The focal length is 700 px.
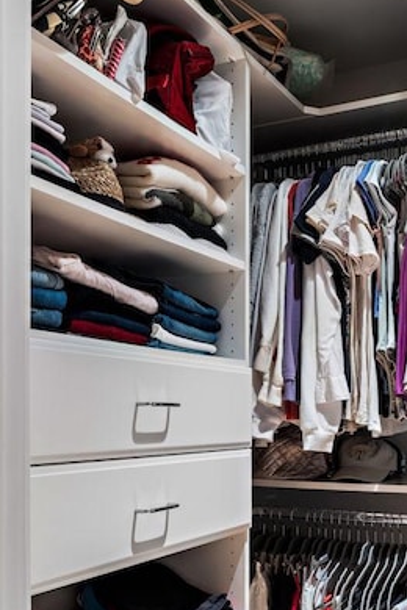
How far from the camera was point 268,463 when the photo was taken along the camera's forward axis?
1.99 m

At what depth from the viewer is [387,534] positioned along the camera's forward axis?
207 centimetres

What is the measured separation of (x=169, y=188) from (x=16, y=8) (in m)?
0.63

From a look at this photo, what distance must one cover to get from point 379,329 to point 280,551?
79 cm

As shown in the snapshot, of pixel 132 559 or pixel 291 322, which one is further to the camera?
pixel 291 322

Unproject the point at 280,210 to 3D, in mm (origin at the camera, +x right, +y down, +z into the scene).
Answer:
(212, -238, 1909)

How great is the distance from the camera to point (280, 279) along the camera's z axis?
185 cm

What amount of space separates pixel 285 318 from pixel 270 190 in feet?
1.23

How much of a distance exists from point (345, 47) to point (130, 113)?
106 centimetres

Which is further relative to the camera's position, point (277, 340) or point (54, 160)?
point (277, 340)

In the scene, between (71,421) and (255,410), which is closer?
(71,421)

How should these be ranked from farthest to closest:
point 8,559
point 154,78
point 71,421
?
point 154,78
point 71,421
point 8,559

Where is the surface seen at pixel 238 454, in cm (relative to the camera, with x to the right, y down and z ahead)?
(8, 36, 164)

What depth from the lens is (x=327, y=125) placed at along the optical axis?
2.18 metres

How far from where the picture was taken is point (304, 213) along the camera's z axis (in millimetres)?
1850

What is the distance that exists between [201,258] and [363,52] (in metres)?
1.06

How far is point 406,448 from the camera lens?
214 centimetres

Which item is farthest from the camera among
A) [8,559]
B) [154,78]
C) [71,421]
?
[154,78]

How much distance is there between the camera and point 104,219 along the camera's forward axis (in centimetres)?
135

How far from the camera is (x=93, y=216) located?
1.33m

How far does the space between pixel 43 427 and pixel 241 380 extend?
26.2 inches

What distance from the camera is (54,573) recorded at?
1.09 metres

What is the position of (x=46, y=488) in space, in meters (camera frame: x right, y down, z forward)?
(-0.24, 0.29, 1.10)
